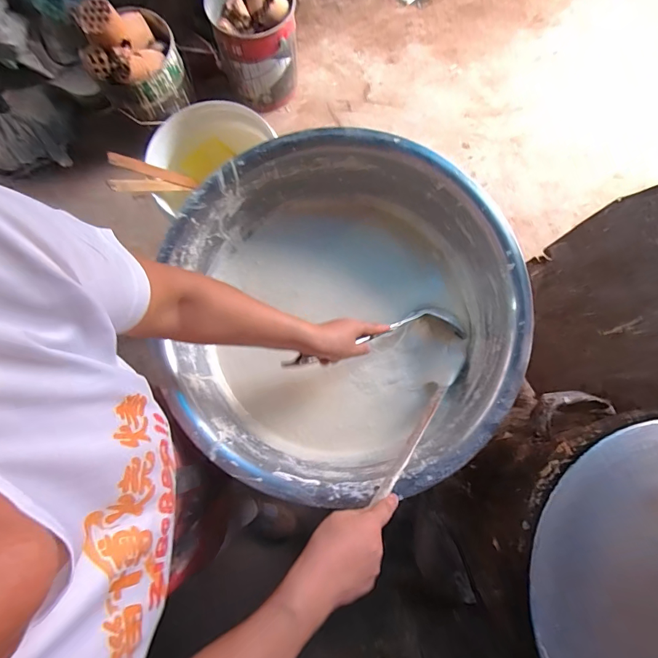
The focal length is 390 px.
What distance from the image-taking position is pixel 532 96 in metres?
1.578

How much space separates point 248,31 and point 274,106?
28.2 cm

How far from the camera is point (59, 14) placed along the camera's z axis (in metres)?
1.641

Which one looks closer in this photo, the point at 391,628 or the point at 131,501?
the point at 131,501

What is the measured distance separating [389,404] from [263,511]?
2.493 feet

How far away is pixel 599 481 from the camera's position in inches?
17.27

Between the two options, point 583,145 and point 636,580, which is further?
point 583,145

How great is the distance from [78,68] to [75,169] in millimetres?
554

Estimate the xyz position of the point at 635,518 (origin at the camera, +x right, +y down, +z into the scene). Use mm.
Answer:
(334, 206, 430)

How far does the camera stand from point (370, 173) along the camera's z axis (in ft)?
2.210

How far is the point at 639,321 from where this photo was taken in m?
0.829

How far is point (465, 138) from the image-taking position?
153.2cm

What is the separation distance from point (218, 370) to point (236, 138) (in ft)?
1.807

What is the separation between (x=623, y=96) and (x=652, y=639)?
77.02 inches

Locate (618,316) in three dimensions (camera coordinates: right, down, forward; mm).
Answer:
(646, -28, 866)

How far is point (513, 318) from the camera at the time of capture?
0.583 metres

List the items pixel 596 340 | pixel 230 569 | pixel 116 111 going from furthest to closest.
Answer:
pixel 116 111, pixel 230 569, pixel 596 340

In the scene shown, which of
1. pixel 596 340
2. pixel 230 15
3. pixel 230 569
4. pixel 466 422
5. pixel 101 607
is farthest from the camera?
pixel 230 15

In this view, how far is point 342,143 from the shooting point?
2.033 feet

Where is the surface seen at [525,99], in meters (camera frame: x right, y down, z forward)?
(0.812, -0.948, 1.575)

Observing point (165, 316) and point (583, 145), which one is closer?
point (165, 316)

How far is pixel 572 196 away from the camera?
145.7 cm

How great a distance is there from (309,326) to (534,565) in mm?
369
